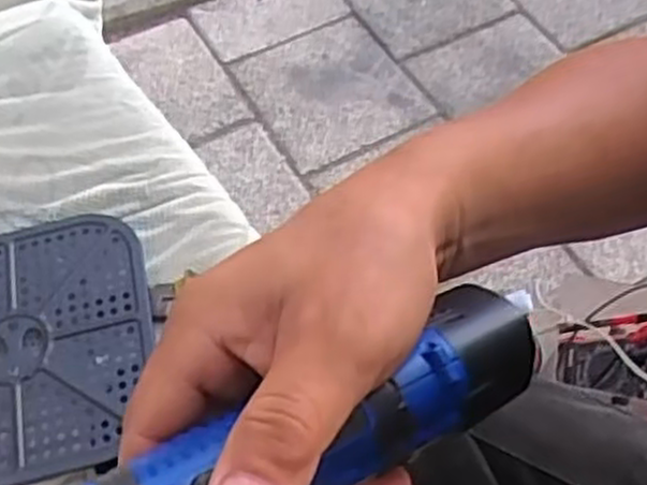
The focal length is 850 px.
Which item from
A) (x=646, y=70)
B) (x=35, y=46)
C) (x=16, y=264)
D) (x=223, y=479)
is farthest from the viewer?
(x=35, y=46)

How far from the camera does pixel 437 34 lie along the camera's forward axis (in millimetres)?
1375

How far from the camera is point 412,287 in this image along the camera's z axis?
279mm

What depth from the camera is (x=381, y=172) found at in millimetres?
316

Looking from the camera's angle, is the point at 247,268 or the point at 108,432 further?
the point at 108,432

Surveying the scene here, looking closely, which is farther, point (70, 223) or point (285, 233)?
point (70, 223)

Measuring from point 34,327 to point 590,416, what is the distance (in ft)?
1.35

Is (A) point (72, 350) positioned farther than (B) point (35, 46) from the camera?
No

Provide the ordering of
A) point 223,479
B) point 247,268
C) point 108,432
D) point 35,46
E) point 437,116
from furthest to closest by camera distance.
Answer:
point 437,116, point 35,46, point 108,432, point 247,268, point 223,479

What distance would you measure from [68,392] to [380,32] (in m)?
0.92

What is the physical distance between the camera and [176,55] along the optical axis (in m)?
1.30

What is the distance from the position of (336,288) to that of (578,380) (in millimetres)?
730

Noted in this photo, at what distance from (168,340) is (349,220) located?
0.243ft

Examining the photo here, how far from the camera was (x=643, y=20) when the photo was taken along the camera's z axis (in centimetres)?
142.5

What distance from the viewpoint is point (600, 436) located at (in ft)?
1.73

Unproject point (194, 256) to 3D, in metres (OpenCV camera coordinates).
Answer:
(-0.106, 0.012, 0.689)

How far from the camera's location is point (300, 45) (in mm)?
1345

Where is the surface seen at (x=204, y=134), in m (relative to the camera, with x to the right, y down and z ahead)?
(-0.174, -0.157, 1.229)

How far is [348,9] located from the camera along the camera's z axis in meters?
1.39

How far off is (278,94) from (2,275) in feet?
2.24

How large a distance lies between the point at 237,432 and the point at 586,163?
214 mm

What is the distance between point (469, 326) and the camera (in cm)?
32.0

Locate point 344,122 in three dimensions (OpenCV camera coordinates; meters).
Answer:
(0.031, -0.178, 1.270)
